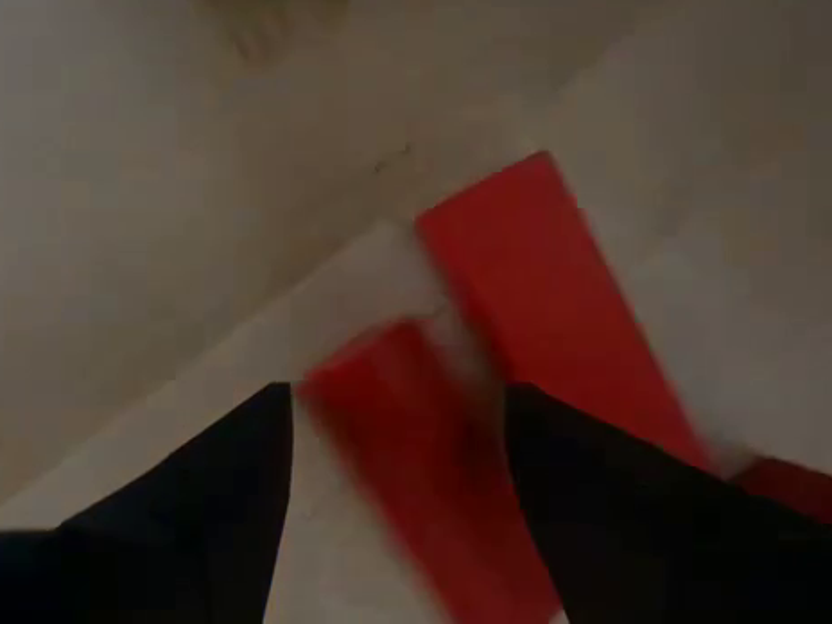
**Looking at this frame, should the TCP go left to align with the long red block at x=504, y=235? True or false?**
False

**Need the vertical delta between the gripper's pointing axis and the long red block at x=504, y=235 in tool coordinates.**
29 millimetres up

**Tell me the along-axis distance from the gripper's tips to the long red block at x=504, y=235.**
~16 millimetres

